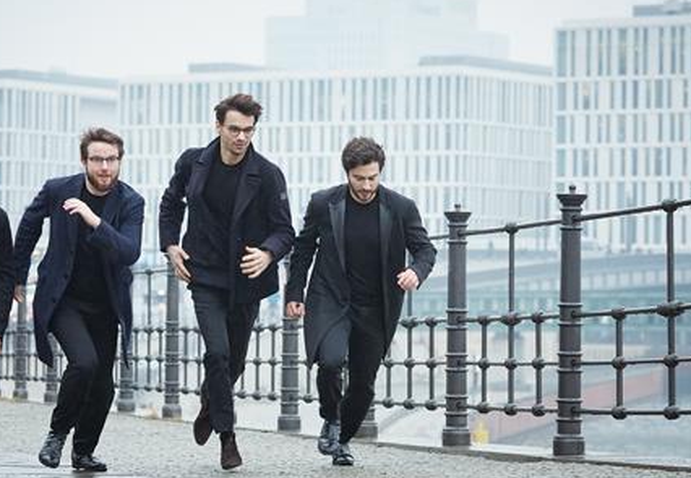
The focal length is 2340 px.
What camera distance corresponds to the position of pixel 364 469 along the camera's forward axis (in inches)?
466

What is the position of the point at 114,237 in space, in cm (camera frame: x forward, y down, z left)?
(1096, -1, 108)

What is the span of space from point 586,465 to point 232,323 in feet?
6.44

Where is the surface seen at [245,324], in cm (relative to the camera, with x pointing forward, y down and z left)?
(1161, 43, 50)

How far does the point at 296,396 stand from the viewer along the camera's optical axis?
16.8 metres

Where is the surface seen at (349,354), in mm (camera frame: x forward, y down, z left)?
(12051, 593, -21)

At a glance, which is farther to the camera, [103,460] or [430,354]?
[430,354]

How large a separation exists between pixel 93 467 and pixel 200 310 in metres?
0.93

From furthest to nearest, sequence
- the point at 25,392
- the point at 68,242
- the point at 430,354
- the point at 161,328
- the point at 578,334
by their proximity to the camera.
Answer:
the point at 25,392 > the point at 161,328 > the point at 430,354 > the point at 578,334 > the point at 68,242

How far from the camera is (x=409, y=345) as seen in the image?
15793 mm

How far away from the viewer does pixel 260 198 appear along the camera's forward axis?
37.8 ft

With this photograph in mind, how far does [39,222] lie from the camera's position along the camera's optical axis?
11.5m

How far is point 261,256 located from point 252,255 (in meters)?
0.06

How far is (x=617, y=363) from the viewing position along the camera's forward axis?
1247 cm

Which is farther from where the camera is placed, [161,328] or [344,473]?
[161,328]

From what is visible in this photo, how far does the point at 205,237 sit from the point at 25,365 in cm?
1476

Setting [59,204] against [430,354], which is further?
[430,354]

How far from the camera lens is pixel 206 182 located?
11.5 metres

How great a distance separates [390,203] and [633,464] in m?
1.79

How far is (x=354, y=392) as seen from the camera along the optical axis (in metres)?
12.0

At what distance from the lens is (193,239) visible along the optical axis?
37.8 feet

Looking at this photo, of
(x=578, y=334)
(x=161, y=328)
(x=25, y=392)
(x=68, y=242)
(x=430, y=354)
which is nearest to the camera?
(x=68, y=242)

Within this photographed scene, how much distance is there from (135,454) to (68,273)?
243cm
